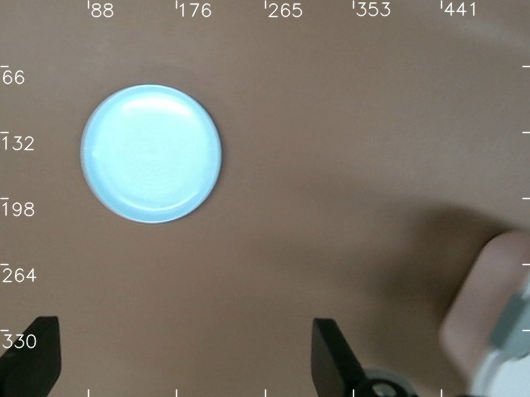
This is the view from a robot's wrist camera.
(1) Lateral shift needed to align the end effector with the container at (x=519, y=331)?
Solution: 32.0 centimetres to the right, approximately.
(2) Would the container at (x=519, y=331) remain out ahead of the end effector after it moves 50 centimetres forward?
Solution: No.
